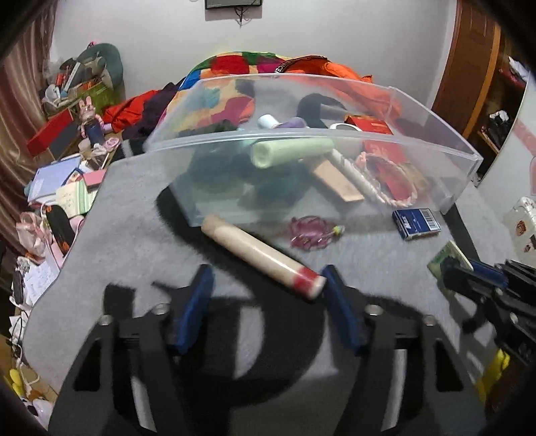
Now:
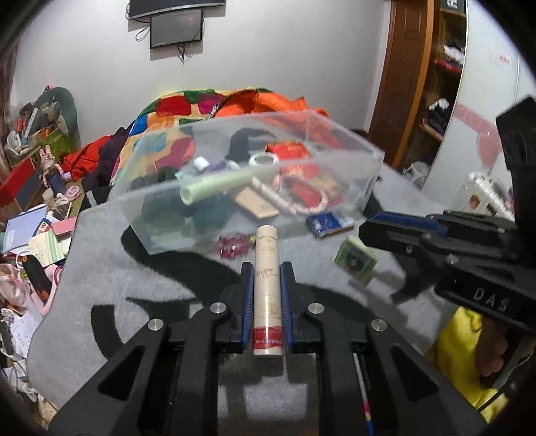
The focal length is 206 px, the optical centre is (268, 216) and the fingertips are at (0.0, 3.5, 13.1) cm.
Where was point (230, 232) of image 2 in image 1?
[305, 214]
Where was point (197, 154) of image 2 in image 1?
[260, 113]
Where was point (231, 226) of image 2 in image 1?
[304, 207]
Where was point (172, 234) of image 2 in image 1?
[226, 204]
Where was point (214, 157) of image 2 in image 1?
[280, 119]
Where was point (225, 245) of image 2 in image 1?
[299, 230]
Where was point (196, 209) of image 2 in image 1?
[264, 175]
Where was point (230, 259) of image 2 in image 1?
[304, 250]
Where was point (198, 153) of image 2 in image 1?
[260, 113]
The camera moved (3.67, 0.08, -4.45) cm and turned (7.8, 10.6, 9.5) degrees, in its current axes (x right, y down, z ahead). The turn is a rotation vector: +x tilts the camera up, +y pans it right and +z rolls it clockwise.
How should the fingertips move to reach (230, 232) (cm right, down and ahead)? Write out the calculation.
Same point in image 1: (305, 214)
Lens distortion: small
Without the rotation = (305, 214) rotated by (-7.8, -10.6, -9.5) degrees = (268, 239)
Parallax in x = 268 - 230 = 38 px
Pixels from centre = 268 - 268 = 0 px
Depth = (focal length * move right - pixels from centre * move ahead) / parallax = (206 * 3.67 - 0 * (-4.45)) / 38 = (756.02 - 0) / 38 = 756.02 / 38 = 19.9 cm
Right of the camera = (x - centre x) * depth / focal length = (230 - 268) * 19.9 / 206 = -3.7 cm
Down from the camera = (y - centre y) * depth / focal length = (232 - 216) * 19.9 / 206 = 1.5 cm
Offset = (right, down, depth) - fingertips = (-3.7, 1.5, 19.9) - (0.0, 3.5, 13.1) = (-3.7, -2.0, 6.8) cm
Between the fingers? no
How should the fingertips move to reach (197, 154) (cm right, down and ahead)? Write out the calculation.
Same point in image 1: (260, 113)
Lens distortion: too large to triangulate
Depth ~ 27.9 cm
Right of the camera ~ -10.3 cm
Down from the camera ~ -9.1 cm
Offset = (right, down, depth) - fingertips = (-10.3, -9.1, 27.9) - (0.0, 3.5, 13.1) = (-10.3, -12.6, 14.8) cm
Between the fingers? no
